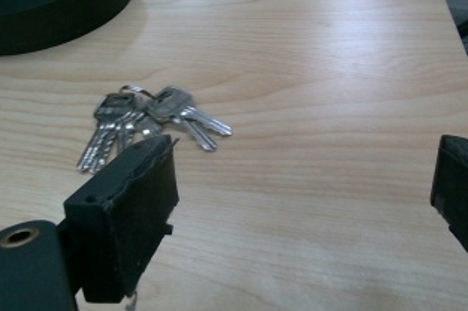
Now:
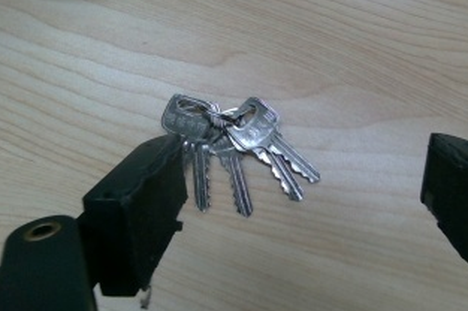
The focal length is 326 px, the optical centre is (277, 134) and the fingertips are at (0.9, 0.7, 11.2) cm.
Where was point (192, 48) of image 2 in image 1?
[124, 72]
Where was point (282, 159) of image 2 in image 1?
[196, 122]
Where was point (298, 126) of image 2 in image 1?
[211, 103]
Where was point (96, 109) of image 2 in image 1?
[40, 120]
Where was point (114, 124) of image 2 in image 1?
[54, 127]
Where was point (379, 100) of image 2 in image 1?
[277, 78]
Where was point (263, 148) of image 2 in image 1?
[178, 117]
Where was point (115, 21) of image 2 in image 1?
[67, 67]
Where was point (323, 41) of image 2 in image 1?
[229, 52]
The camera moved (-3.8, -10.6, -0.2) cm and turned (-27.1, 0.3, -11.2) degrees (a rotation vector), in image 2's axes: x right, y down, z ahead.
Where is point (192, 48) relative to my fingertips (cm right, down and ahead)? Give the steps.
In image 1: (124, 72)
Lens distortion: small
Without the rotation = (124, 72) rotated by (27.1, -0.3, 11.2) degrees = (116, -161)
Shift in y = -161 − 48 = -209 px
Pixels from centre = -161 − 134 = -295 px
Depth = (focal length × move down − pixels from centre × move ahead) / shift = (326 × (-10.6) − (-295) × (-0.2)) / (-209) = (-3455.6 − 59) / (-209) = -3514.6 / (-209) = 16.8 cm
Right of the camera = (x − centre x) × depth / focal length = (192 − 277) × 16.8 / 326 = -4.4 cm
Down from the camera = (y − centre y) × depth / focal length = (48 − 134) × 16.8 / 326 = -4.4 cm
From the fingertips = (right, down, depth) − fingertips = (-4.4, -4.4, 16.8) − (0.9, 0.7, 11.2) = (-5.3, -5.1, 5.6) cm
Between the fingers? no
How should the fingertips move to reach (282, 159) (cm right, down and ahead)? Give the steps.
In image 1: (196, 122)
Lens distortion: small
Without the rotation = (196, 122) rotated by (27.1, -0.3, 11.2) degrees = (203, -67)
Shift in y = -67 − 159 = -226 px
Pixels from centre = -67 − 134 = -201 px
Depth = (focal length × move down − pixels from centre × move ahead) / shift = (326 × (-10.6) − (-201) × (-0.2)) / (-226) = (-3455.6 − 40.2) / (-226) = -3495.8 / (-226) = 15.5 cm
Right of the camera = (x − centre x) × depth / focal length = (282 − 277) × 15.5 / 326 = 0.2 cm
Down from the camera = (y − centre y) × depth / focal length = (159 − 134) × 15.5 / 326 = 1.2 cm
From the fingertips = (right, down, depth) − fingertips = (0.2, 1.2, 15.5) − (0.9, 0.7, 11.2) = (-0.7, 0.5, 4.3) cm
Between the fingers? no
